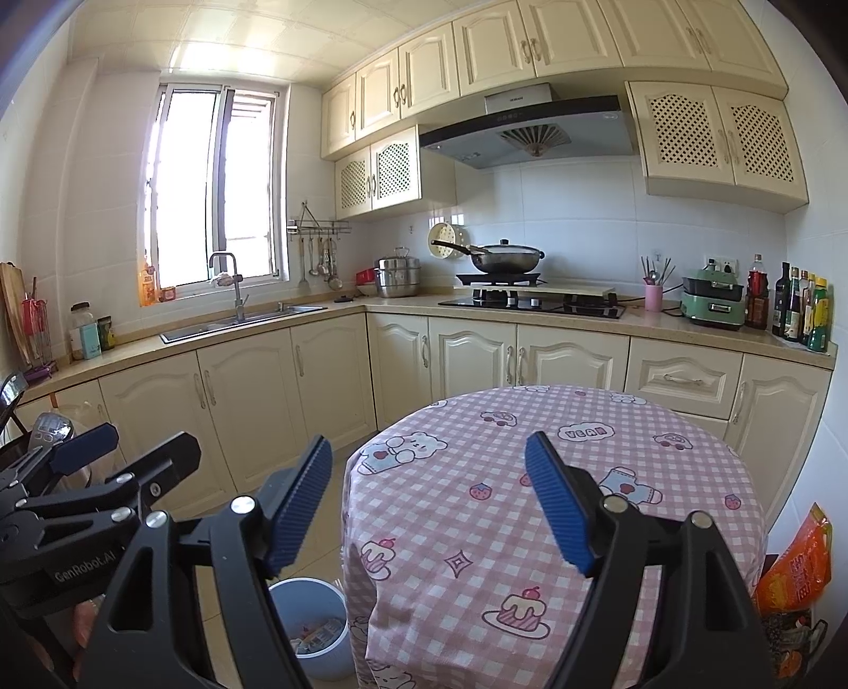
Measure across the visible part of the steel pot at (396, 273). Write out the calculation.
Real size: about 26.4 cm
Opposite edges: (374, 272), (420, 272)
Size in pixels = 420 - 374 = 46 px
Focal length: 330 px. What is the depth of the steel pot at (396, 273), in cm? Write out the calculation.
Distance = focal length * real size / size in pixels = 330 * 26.4 / 46 = 189.4 cm
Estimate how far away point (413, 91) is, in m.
1.250
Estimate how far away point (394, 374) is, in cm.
158.3
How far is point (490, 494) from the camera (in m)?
0.342
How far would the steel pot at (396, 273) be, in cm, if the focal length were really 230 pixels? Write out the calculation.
Distance = focal length * real size / size in pixels = 230 * 26.4 / 46 = 132.0 cm
